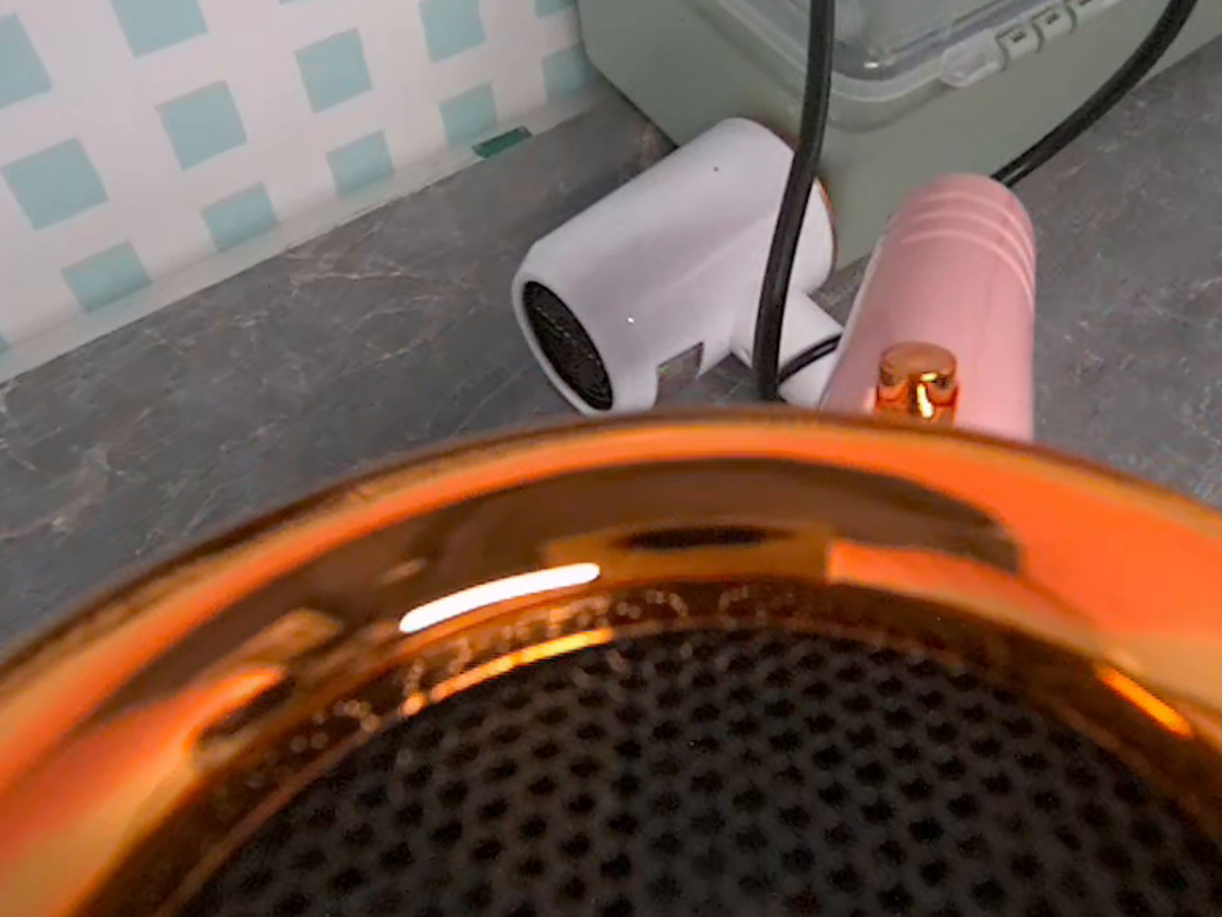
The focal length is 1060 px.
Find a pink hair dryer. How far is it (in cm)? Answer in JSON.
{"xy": [933, 359], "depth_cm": 17.2}
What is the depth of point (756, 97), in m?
0.420
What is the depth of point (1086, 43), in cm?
46.3
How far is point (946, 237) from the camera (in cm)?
20.4
